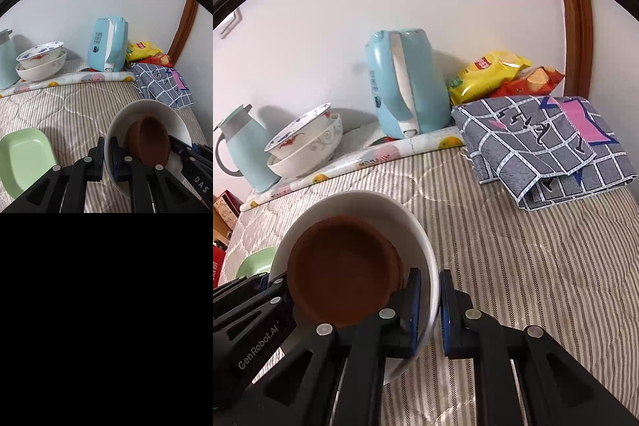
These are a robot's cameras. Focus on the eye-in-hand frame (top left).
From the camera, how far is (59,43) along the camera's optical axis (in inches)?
11.72

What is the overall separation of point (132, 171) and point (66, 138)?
17.3cm

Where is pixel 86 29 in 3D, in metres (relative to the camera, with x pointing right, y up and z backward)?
(-0.080, 0.325, -0.324)

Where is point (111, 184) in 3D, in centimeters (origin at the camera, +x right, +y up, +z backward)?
(0.9, -14.8, -15.0)

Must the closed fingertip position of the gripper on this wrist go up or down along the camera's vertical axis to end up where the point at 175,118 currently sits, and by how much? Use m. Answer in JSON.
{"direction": "up", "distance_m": 0.030}

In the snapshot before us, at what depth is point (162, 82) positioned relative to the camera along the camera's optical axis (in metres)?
0.315

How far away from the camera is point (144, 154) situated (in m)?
0.102

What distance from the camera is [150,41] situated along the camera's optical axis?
42.1 cm

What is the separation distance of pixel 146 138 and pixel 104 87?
0.224m

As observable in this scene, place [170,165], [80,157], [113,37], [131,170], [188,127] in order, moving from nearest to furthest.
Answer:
[131,170] → [170,165] → [80,157] → [113,37] → [188,127]

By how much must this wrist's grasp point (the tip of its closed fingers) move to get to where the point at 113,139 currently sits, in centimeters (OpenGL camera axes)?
(0.7, 1.1, 2.7)

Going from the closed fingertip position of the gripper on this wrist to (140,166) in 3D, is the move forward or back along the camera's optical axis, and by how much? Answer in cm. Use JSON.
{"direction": "back", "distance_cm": 6.3}

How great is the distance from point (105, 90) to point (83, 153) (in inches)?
7.50

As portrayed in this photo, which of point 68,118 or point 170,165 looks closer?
point 170,165

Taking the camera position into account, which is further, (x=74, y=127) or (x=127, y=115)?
(x=74, y=127)

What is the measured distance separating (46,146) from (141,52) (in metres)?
0.450

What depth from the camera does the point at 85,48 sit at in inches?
15.43

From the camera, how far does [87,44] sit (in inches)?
14.88

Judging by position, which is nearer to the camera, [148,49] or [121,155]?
[121,155]

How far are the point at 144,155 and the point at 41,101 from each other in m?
0.281

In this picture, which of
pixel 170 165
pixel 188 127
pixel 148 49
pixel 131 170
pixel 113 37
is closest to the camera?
pixel 131 170

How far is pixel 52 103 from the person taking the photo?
246mm

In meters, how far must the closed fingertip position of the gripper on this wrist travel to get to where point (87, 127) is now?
0.102

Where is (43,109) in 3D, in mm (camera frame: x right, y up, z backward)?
(-168, -4, -231)

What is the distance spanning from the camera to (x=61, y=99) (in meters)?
0.259

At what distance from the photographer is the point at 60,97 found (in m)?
0.262

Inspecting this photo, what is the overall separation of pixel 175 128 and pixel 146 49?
0.375 m
